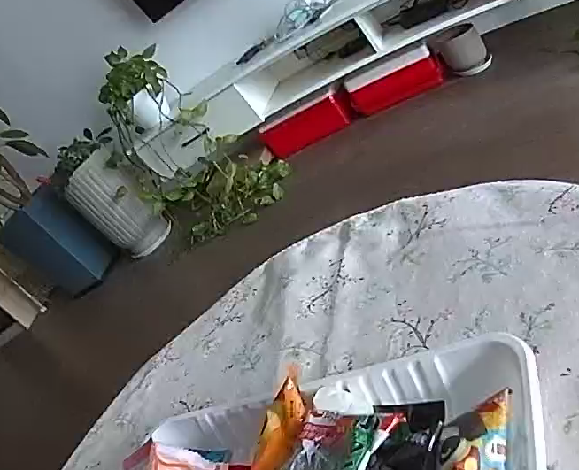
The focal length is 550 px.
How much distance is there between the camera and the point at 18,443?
6.321 ft

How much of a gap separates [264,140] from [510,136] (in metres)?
1.036

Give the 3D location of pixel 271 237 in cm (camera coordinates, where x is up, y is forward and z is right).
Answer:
(-0.8, 175.6, -5.8)

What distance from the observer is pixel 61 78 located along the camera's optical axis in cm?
227.8

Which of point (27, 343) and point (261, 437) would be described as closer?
point (261, 437)

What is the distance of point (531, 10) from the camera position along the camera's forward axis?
1.829 m

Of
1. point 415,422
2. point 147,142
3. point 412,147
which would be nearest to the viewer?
point 415,422

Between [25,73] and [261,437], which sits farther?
[25,73]

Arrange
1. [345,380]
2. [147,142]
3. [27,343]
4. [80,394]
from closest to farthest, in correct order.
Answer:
[345,380] < [80,394] < [147,142] < [27,343]

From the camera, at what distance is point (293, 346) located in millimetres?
406

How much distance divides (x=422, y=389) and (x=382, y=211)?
0.220m

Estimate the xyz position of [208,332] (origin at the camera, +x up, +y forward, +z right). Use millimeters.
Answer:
(-92, 507, -77)

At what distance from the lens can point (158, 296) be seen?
1.998 meters

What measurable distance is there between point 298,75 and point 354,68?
342 millimetres

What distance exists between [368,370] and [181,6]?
82.69 inches

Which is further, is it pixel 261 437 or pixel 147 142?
pixel 147 142

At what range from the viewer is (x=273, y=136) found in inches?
84.35

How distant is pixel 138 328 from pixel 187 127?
0.787 metres

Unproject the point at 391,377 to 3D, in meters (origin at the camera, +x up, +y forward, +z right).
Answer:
(-0.077, 0.289, 0.057)

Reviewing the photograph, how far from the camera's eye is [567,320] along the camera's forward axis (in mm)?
276

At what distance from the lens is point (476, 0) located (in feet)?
5.430

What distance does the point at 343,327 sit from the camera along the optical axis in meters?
0.390

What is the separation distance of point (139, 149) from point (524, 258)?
1.987 metres
